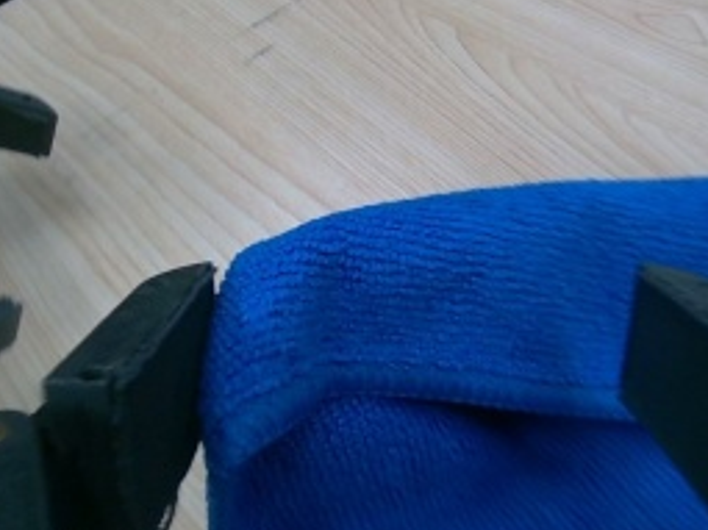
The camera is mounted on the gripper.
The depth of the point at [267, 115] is 25.4 cm.
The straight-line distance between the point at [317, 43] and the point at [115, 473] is 24.3 cm.
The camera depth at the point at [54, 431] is 6.6 cm.
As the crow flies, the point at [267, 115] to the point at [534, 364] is 17.1 cm.
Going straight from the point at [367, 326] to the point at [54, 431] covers 5.8 cm.
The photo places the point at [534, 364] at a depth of 12.4 cm.
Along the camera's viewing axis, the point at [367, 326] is 11.2 cm out.
